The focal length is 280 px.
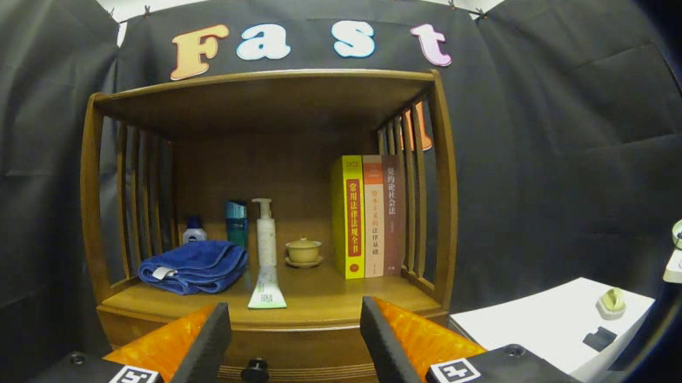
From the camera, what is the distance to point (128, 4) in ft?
3.137

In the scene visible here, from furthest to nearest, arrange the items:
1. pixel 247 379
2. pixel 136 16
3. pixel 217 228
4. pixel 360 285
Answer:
pixel 136 16, pixel 217 228, pixel 360 285, pixel 247 379

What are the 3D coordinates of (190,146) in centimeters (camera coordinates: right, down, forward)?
(-39.9, -14.3, 68.3)

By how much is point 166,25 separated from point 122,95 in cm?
109.6

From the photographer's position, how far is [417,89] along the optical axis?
0.450m

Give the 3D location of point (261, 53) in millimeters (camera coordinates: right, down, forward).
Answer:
(-299, -650, 1000)

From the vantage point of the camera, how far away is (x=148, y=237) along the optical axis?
51.2 centimetres

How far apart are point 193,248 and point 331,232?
0.341 metres

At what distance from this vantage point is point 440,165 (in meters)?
0.413

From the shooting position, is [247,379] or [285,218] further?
[285,218]

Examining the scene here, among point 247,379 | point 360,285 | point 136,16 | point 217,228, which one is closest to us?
point 247,379

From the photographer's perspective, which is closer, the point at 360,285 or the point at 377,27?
the point at 360,285

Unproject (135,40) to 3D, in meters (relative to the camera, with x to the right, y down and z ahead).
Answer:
(-0.981, -0.898, 0.950)

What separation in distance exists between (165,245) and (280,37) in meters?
1.011

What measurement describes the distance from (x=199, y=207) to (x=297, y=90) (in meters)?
0.450

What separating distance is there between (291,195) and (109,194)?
0.758 metres

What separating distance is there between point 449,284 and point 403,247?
0.639 feet

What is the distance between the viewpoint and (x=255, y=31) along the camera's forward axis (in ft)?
3.303

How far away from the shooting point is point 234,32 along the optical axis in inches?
39.52

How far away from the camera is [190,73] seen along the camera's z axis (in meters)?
0.968

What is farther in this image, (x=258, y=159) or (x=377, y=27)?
(x=377, y=27)

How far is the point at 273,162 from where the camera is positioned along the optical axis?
70.8 cm

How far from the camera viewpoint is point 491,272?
1.038 meters
